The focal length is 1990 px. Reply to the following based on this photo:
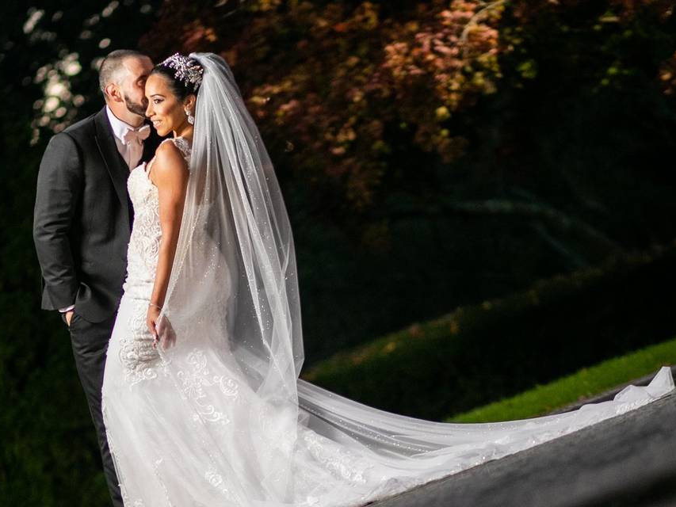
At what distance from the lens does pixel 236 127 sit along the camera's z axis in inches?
355

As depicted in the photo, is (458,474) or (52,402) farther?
(52,402)

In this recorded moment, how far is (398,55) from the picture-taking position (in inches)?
577

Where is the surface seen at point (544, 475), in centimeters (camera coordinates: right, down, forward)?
(71, 76, 682)

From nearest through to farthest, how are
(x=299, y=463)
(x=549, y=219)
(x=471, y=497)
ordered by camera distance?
1. (x=471, y=497)
2. (x=299, y=463)
3. (x=549, y=219)

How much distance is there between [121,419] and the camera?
8852 millimetres

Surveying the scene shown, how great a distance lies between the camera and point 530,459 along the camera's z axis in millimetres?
7052

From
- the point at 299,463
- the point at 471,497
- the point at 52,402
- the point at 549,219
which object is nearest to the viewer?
the point at 471,497

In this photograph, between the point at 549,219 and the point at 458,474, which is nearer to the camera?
the point at 458,474

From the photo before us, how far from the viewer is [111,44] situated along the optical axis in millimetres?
17298

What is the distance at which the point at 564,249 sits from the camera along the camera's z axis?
31.9m

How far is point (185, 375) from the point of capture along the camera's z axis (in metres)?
8.97

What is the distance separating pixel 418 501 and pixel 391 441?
6.61ft

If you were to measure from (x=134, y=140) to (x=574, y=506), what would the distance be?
4.23 metres

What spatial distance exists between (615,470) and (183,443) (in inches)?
107

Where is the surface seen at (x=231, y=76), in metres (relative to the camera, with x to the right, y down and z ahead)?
(-0.50, -0.82, 9.24)

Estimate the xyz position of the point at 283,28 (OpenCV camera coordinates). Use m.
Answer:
(-0.43, -1.79, 15.78)

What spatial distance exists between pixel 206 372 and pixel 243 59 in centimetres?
667

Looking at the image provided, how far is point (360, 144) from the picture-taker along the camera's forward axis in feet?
54.3

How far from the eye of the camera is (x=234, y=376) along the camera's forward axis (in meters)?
9.05

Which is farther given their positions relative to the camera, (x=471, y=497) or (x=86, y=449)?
(x=86, y=449)

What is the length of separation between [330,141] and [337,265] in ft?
67.3

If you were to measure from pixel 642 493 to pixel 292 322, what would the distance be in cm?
302
